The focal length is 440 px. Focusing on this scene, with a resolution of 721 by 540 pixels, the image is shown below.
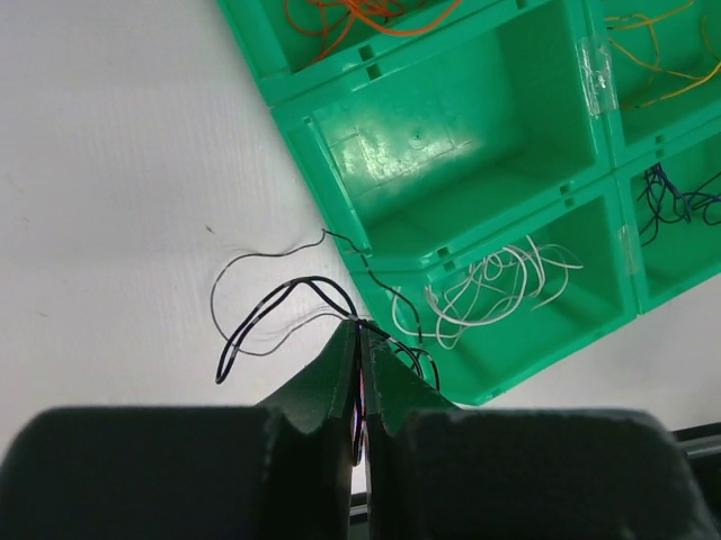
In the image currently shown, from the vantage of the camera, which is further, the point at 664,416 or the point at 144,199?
the point at 664,416

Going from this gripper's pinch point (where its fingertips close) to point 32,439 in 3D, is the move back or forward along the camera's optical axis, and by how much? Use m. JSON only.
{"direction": "back", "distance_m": 0.117}

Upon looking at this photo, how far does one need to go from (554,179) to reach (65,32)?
0.312m

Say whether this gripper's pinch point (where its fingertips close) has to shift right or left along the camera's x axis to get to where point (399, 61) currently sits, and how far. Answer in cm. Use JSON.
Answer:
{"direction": "right", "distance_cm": 2.1}

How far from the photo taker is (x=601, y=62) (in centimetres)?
25.3

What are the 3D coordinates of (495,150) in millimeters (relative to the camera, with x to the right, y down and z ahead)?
(101, -97, 337)

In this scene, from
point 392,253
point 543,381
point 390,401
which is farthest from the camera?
point 543,381

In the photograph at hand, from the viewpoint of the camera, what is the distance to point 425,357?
0.356 metres

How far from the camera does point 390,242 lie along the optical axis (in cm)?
30.6

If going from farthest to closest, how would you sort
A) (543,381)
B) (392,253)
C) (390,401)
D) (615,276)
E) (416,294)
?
1. (543,381)
2. (416,294)
3. (615,276)
4. (392,253)
5. (390,401)

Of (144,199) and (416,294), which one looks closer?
(144,199)

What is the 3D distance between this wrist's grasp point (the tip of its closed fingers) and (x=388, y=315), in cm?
17.3

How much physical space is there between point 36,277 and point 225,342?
13.6 centimetres

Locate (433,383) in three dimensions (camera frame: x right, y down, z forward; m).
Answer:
(0.055, 0.084, 0.348)

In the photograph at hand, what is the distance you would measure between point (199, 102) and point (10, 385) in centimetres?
24.9

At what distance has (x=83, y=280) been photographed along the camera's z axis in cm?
30.8

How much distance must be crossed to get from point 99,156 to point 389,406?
0.290m

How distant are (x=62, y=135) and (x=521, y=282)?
35.5 centimetres

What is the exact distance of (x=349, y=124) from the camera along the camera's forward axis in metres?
0.309

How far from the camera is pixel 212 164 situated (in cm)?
30.1

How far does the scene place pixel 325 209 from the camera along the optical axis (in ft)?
0.960

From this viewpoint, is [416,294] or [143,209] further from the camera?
[416,294]

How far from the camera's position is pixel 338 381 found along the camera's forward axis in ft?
0.297

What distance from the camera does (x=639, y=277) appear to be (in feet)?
1.033

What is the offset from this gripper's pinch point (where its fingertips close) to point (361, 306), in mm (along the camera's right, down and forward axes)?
(0, 7, 211)

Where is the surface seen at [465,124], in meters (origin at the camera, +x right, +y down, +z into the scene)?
(0.076, -0.113, 0.327)

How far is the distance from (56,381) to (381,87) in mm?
322
